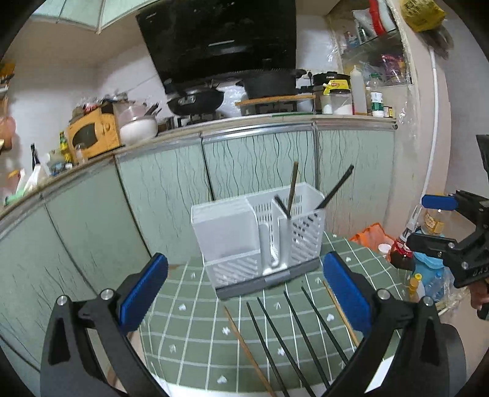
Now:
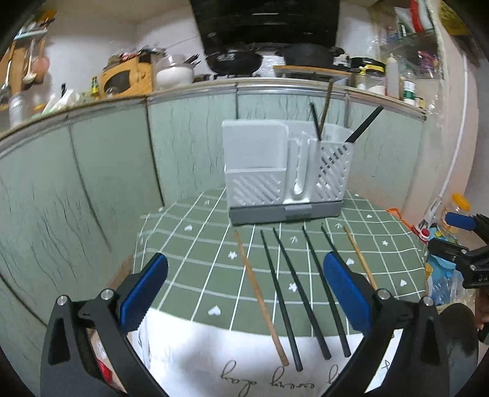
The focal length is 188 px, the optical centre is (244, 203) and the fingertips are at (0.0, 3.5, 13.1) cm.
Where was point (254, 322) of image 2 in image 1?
[254, 383]
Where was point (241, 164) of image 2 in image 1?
[218, 252]
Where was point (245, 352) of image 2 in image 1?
out of view
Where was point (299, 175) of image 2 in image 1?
[274, 248]
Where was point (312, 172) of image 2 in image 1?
[286, 244]
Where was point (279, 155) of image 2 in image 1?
[252, 239]
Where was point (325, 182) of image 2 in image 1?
[300, 248]
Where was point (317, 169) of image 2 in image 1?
[290, 241]
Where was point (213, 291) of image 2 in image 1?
[217, 364]
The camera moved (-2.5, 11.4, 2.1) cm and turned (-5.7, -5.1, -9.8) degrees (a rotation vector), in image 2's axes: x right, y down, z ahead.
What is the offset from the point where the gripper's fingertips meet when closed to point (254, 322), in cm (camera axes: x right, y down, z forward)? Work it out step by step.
Same point in image 1: (254, 383)
Lens distortion: too large to triangulate
Depth by eye ≈ 19.3 cm
Right of the camera ≈ 1.1 cm
Down from the camera ≈ 14.3 cm
From the fingertips = (right, down, depth) - fingertips = (1.1, 14.3, 19.3) - (0.0, 3.5, 13.1) = (1.1, 10.8, 6.2) cm
Would the fingertips close on that exact spot? no
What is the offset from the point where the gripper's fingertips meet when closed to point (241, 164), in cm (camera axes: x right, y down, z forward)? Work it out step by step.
Same point in image 1: (218, 252)
Lens distortion: small
Without the rotation = (218, 252) rotated by (5.7, 5.1, 9.8) degrees = (229, 229)
Disparity in y = 229 - 164 = 65 px
Pixels from centre = 229 - 203 = 26 px
Depth = (focal length · move down - pixels from centre · move ahead) / disparity = (188 · 11.4 - 26 · 2.1) / 65 = (2143.2 - 54.6) / 65 = 2088.6 / 65 = 32.1 cm
Right of the camera = (x - centre x) · depth / focal length = (241 - 244) · 32.1 / 188 = -0.5 cm
Down from the camera = (y - centre y) · depth / focal length = (164 - 203) · 32.1 / 188 = -6.7 cm
From the fingertips = (right, down, depth) - fingertips = (-0.5, -6.7, 32.1) - (0.0, 3.5, 13.1) = (-0.5, -10.2, 19.0) cm
Would the fingertips close on that exact spot? no
